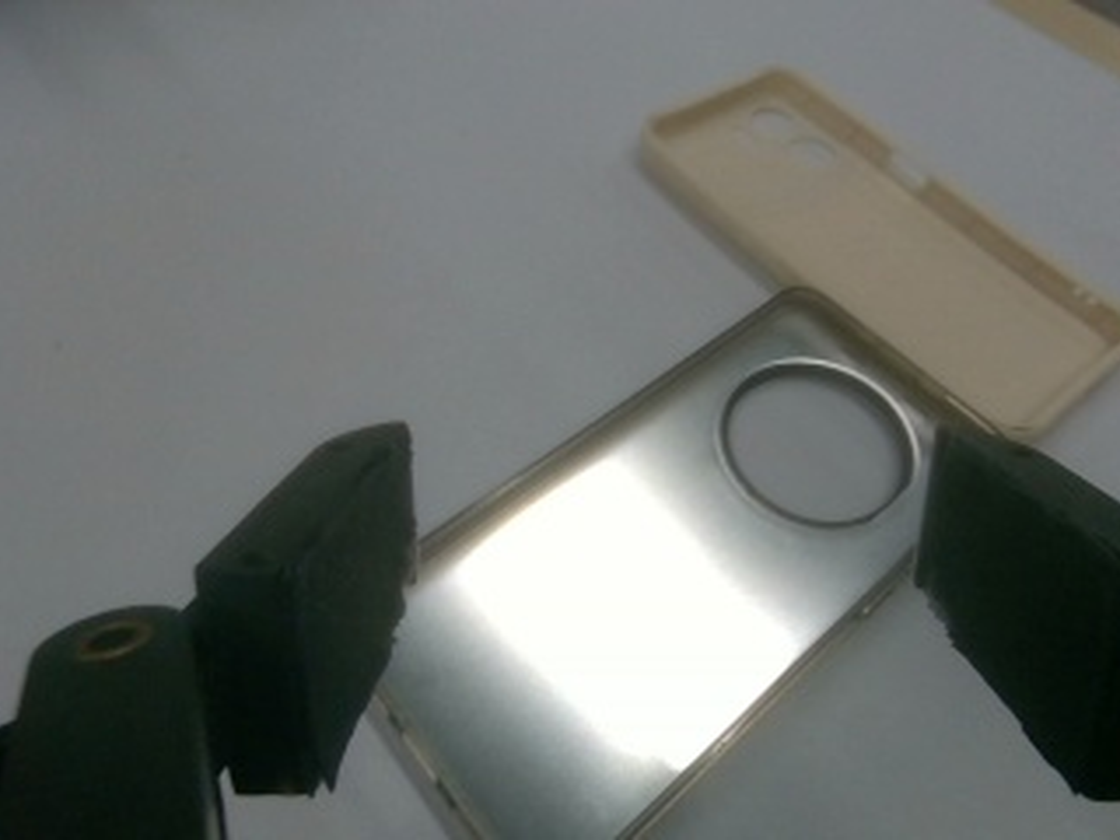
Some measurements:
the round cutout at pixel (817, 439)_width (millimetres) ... 53
